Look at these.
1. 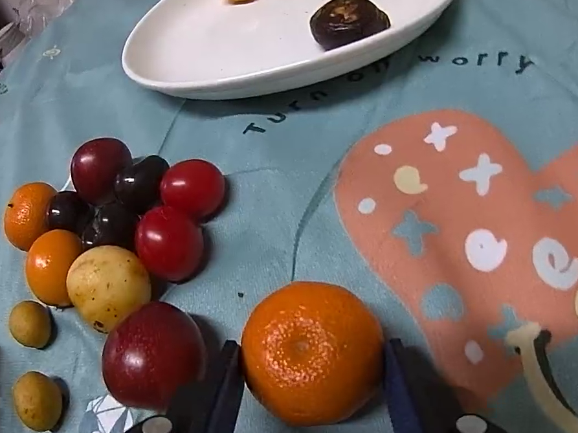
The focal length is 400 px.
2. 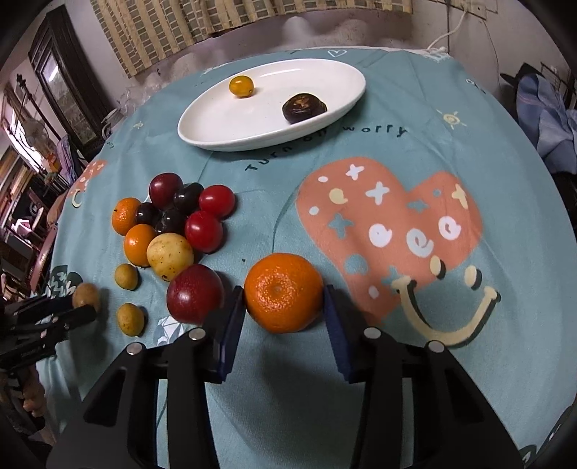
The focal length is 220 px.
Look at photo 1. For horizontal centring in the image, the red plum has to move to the right.
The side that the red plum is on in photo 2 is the left.
